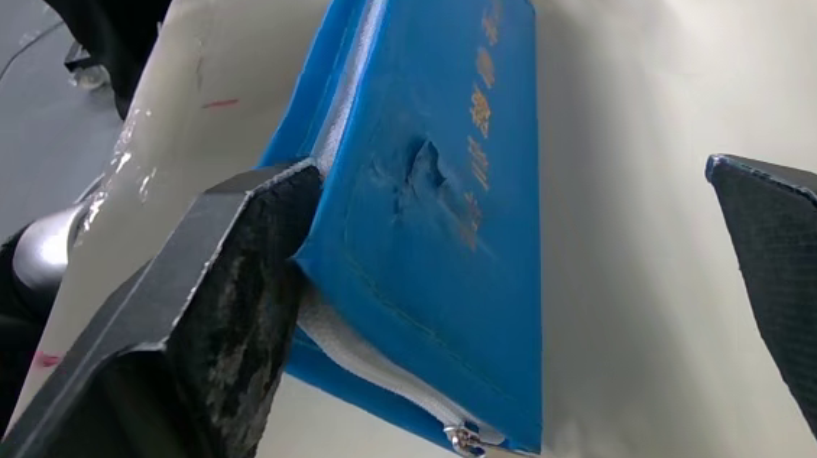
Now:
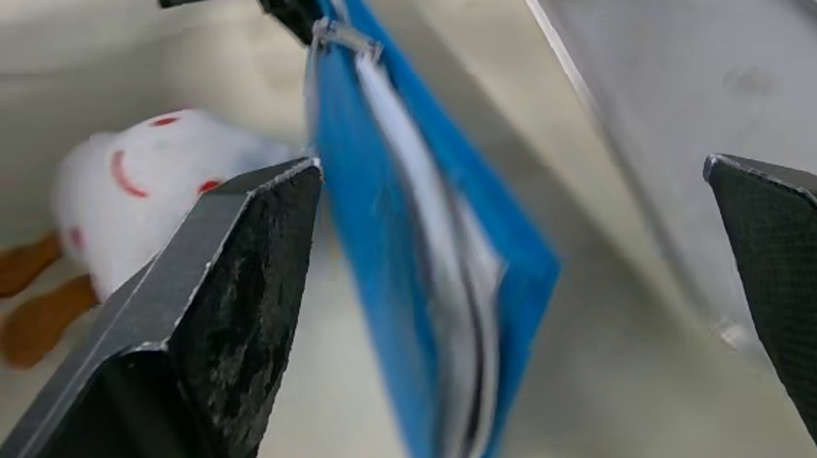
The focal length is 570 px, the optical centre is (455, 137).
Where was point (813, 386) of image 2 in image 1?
on the gripper
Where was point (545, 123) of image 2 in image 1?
out of view
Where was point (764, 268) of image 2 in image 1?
on the gripper
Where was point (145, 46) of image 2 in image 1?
out of view
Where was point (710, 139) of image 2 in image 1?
out of view
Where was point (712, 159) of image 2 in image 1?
on the gripper
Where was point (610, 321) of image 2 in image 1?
out of view
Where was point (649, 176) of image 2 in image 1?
out of view
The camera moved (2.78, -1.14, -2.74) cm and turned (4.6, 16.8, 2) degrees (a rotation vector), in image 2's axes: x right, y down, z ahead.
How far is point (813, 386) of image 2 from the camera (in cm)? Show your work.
Same point in image 1: it moves with the camera, so can't triangulate
Depth by eye: about 7.3 cm
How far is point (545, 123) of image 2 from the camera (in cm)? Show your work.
Same point in image 1: out of view, so can't triangulate
Depth by eye: about 25.2 cm
